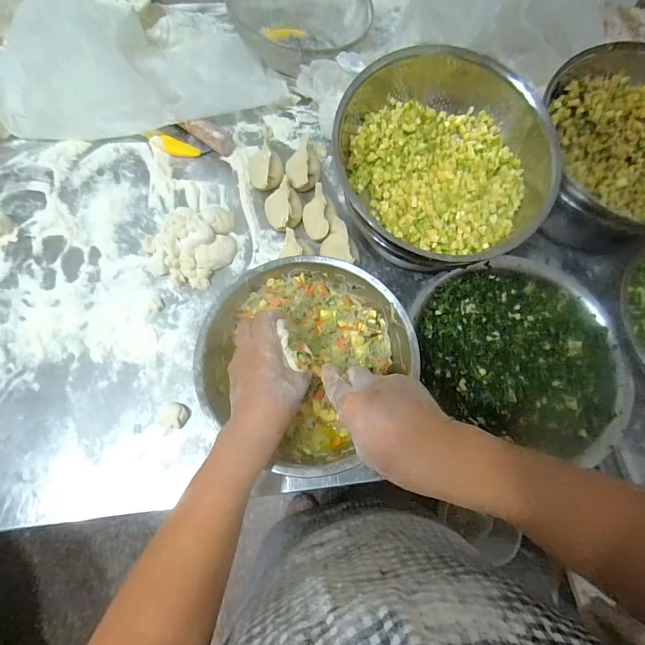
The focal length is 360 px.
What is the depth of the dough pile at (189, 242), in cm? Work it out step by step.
Opposite edges: (143, 247), (237, 247)
Actual size ≈ 14.5 cm
Apparent size = 237 - 143 = 94 px
Depth = focal length · actual size / apparent size = 360 · 14.5 / 94 = 55.5 cm
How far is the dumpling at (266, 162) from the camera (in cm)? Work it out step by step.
Opposite edges: (265, 140), (265, 191)
Actual size ≈ 8.7 cm
Apparent size = 191 - 140 = 51 px
Depth = focal length · actual size / apparent size = 360 · 8.7 / 51 = 61.4 cm
